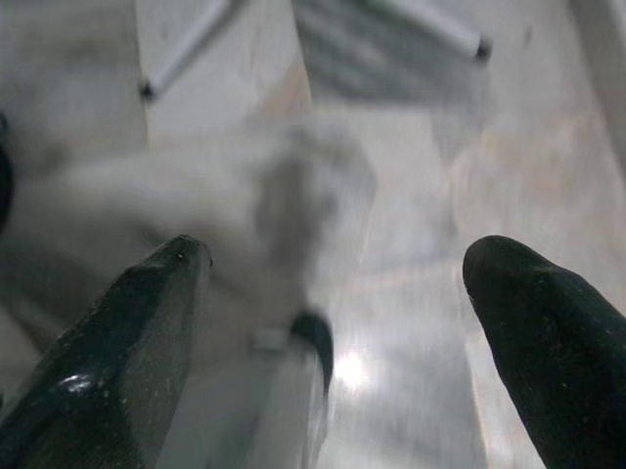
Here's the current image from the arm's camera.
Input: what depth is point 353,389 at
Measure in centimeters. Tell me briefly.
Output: Measured from the camera, point 353,389 is 60.4 centimeters away.
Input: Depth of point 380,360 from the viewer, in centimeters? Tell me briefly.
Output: The camera sees point 380,360 at a depth of 61.0 centimeters.
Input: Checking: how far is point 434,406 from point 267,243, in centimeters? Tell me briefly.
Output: The segment joining point 434,406 and point 267,243 has a length of 35.8 centimeters.
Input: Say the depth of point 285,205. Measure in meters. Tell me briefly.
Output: The range from the camera to point 285,205 is 0.659 meters.
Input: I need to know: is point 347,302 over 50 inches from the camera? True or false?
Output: False.
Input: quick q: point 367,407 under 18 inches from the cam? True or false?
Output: False.
